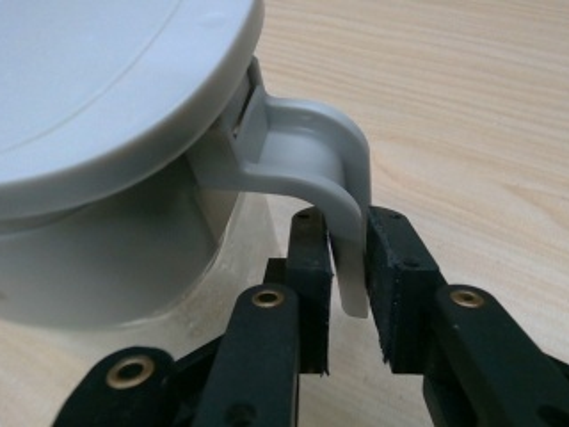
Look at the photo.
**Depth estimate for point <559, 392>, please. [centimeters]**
4.7 centimeters or so.

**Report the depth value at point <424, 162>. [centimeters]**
About 19.0 centimeters.

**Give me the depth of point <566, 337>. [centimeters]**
Close to 13.4 centimeters.

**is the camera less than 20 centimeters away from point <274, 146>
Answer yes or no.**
Yes

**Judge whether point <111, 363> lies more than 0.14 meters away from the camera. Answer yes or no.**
No

